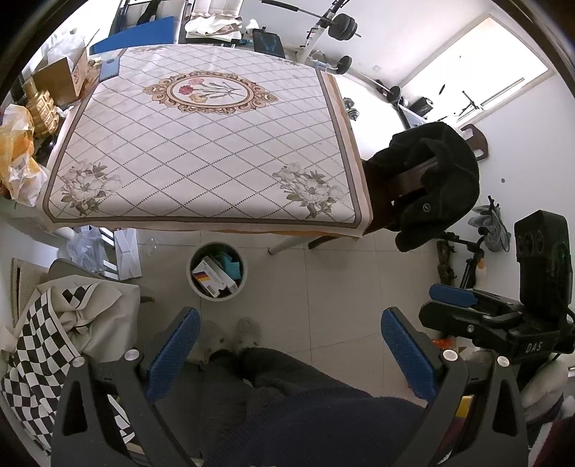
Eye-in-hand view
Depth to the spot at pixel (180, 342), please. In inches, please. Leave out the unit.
3.4
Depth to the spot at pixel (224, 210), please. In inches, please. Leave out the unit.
17.3
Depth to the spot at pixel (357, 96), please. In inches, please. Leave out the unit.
82.5
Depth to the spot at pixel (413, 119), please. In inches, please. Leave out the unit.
95.3
